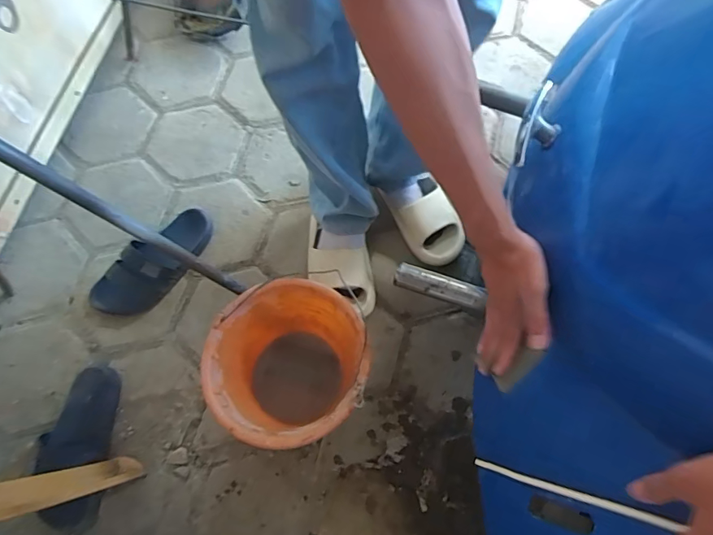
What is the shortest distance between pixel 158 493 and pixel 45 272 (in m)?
0.459

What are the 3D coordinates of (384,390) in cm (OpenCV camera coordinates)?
(4.9, 21.7, 80.5)

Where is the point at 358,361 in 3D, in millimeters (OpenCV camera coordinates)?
(3, 141, 690)

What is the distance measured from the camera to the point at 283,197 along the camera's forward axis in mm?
954

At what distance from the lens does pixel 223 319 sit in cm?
70.0

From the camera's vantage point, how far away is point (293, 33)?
1.666 ft

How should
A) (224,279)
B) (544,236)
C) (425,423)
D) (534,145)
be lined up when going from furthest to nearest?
(425,423) > (224,279) > (534,145) > (544,236)

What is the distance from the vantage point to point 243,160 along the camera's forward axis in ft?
3.234

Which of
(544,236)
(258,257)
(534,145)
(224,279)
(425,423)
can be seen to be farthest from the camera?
(258,257)

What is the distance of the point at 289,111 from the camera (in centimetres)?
60.2

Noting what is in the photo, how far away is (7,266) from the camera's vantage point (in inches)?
34.94

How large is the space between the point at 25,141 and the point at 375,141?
0.627 meters

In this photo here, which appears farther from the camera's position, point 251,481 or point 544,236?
point 251,481

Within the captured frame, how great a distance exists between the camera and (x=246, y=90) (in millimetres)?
1051

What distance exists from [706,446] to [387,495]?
0.519 meters

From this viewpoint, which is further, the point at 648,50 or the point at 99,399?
the point at 99,399

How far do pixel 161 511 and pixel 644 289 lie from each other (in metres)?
0.760

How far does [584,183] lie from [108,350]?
2.612ft

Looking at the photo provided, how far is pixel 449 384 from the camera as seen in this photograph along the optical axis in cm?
80.7

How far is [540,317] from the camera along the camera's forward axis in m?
0.456

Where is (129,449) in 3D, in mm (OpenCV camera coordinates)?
(-375, 302, 768)

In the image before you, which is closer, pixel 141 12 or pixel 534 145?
pixel 534 145

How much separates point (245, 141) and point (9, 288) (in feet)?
1.688
